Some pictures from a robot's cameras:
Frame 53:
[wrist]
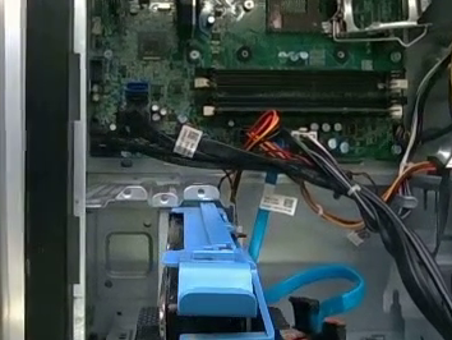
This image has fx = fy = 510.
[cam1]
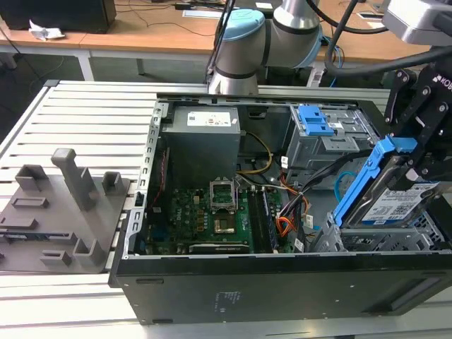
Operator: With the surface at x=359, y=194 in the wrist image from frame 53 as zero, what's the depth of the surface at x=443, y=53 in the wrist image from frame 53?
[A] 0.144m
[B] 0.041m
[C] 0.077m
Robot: C
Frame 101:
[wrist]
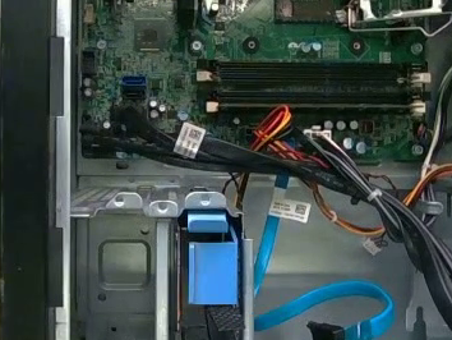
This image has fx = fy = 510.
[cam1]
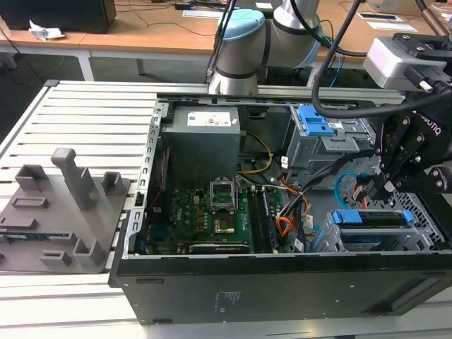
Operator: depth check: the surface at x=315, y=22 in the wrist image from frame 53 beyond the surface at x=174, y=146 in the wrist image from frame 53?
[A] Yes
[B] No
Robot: A
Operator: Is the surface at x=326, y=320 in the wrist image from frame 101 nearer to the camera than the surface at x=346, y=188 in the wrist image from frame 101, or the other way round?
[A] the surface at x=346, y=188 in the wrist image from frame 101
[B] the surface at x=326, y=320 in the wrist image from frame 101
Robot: A
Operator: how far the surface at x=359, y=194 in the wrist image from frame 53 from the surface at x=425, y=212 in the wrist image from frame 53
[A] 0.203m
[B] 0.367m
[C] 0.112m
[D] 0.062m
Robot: D
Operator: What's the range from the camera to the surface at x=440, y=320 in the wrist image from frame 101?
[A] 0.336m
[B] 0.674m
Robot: A
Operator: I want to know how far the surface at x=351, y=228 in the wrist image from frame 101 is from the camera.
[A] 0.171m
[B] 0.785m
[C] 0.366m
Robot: C
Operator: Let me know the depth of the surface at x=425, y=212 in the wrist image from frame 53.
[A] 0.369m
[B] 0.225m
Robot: A
